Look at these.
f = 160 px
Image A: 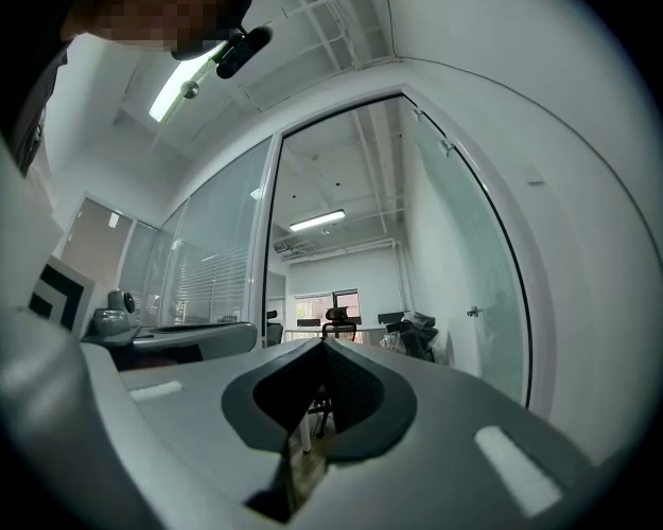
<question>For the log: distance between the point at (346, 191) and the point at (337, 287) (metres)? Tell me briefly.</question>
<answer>That's roughly 2.77 metres.</answer>
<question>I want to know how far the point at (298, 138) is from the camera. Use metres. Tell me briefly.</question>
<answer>Close to 2.28 metres.</answer>
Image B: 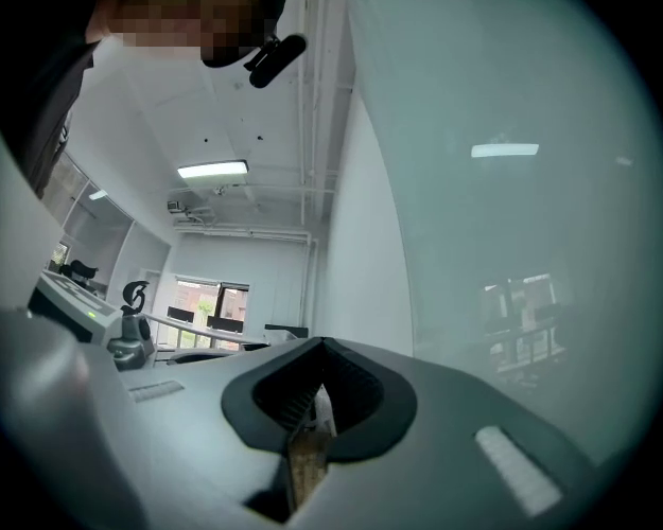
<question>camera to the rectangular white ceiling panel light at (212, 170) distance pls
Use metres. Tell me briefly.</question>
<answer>Estimated at 1.77 metres.</answer>
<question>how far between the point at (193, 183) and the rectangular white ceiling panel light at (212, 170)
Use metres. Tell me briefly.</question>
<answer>It comes to 1.94 metres.</answer>
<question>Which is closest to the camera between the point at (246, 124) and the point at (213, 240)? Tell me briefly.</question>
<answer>The point at (246, 124) is nearer the lens.</answer>
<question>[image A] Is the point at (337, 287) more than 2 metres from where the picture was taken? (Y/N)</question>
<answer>Y</answer>
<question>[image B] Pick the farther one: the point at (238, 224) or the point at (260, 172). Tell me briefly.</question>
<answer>The point at (238, 224) is deeper.</answer>
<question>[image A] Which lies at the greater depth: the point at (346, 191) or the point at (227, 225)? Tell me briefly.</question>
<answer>The farther one is the point at (346, 191).</answer>
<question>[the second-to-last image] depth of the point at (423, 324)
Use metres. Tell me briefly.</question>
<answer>Somewhere near 1.97 metres.</answer>
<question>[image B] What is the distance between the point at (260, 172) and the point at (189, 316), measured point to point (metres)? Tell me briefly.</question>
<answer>Close to 3.43 metres.</answer>
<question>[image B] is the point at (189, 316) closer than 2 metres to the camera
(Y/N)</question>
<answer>N</answer>
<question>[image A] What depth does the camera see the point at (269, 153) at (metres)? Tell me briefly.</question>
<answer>1.04 metres, roughly.</answer>
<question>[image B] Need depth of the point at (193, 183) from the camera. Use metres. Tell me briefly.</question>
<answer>Roughly 2.81 metres from the viewpoint.</answer>
